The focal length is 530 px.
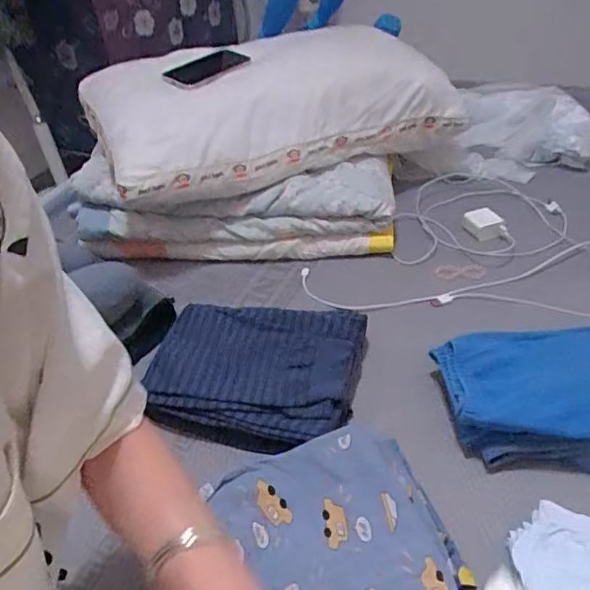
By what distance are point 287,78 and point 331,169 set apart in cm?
21.2

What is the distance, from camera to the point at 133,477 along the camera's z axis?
356 millimetres

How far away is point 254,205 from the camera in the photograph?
0.901 m

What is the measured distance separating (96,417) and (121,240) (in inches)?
24.32

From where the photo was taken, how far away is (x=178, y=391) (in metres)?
0.652

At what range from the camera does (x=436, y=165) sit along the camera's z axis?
1.077 metres

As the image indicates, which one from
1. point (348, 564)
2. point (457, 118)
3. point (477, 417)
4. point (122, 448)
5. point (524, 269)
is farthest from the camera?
point (457, 118)

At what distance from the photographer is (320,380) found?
0.645 m

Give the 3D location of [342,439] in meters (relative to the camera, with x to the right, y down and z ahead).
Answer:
(0.048, 0.148, 0.544)

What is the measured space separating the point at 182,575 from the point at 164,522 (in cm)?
3.4

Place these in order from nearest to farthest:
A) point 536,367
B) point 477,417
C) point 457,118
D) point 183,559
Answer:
point 183,559 < point 477,417 < point 536,367 < point 457,118

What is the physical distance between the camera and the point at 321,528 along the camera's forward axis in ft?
1.624

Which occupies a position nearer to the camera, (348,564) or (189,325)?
(348,564)

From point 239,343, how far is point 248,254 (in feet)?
0.842

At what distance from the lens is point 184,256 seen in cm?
91.9

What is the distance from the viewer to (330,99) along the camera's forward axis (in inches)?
36.61

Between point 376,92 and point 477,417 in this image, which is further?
point 376,92

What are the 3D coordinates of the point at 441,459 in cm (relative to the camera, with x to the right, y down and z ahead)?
(22.6, 25.5, 82.5)

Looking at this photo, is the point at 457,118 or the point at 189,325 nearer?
the point at 189,325

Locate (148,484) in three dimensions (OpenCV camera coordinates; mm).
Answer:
(-97, 126, 355)

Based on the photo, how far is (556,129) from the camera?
1.107 meters

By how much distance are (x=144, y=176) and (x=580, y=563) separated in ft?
2.361

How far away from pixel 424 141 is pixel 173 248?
528 millimetres
